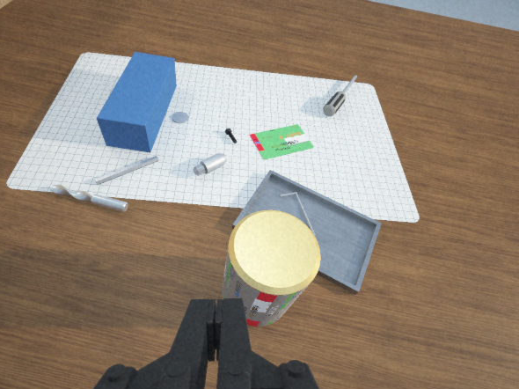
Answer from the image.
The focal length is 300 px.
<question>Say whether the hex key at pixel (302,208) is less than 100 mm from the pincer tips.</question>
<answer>no</answer>
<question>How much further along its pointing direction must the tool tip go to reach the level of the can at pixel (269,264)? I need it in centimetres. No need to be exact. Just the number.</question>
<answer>11</answer>
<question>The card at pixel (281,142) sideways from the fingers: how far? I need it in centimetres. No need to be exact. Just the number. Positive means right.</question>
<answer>8</answer>
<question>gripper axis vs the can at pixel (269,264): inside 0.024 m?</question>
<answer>no</answer>
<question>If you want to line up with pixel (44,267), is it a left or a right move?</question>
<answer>left</answer>
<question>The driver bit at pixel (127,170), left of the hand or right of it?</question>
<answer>left</answer>
